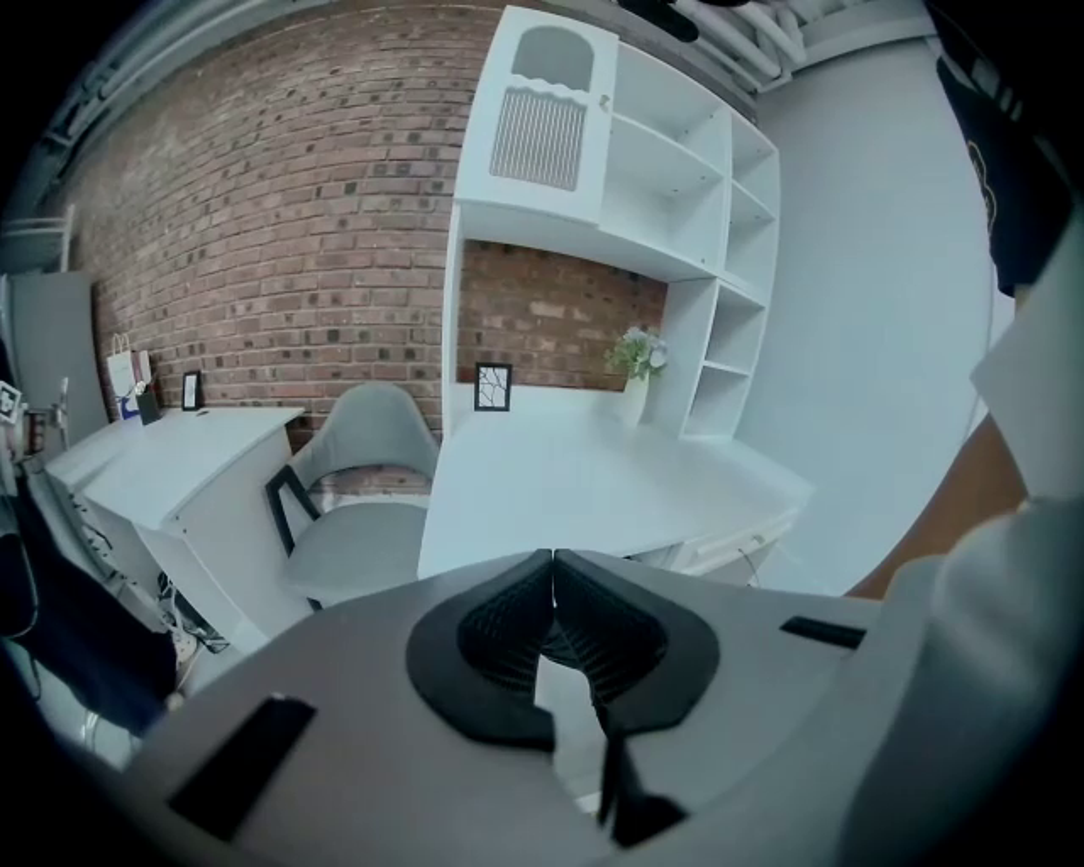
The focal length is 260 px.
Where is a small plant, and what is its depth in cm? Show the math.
Position in the image: (637, 356)
Edges: (617, 345), (664, 366)
Apparent size = sqrt((664 - 617)^2 + (366 - 345)^2) = 51 px
True size: about 14.1 cm
Distance = focal length * true size / apparent size = 260 * 14.1 / 51 = 71.9 cm
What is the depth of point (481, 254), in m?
0.672
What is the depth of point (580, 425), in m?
0.759
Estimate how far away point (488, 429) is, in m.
0.651
